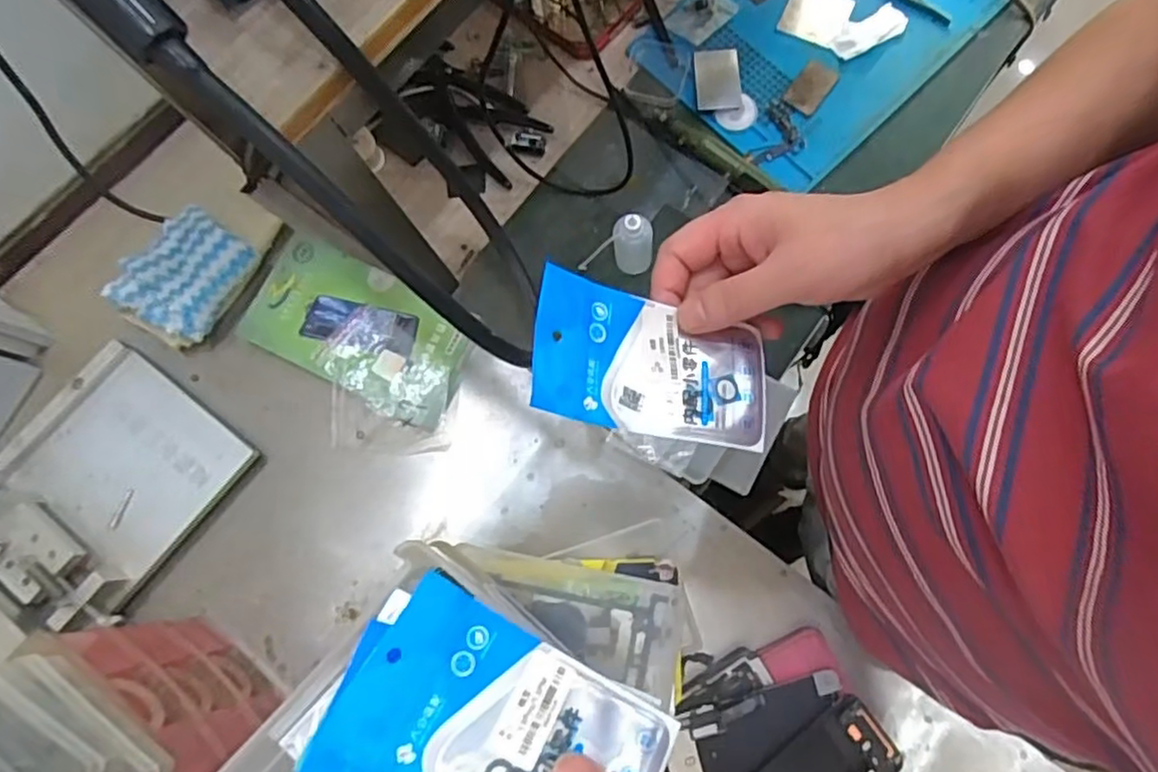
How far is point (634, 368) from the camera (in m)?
0.322
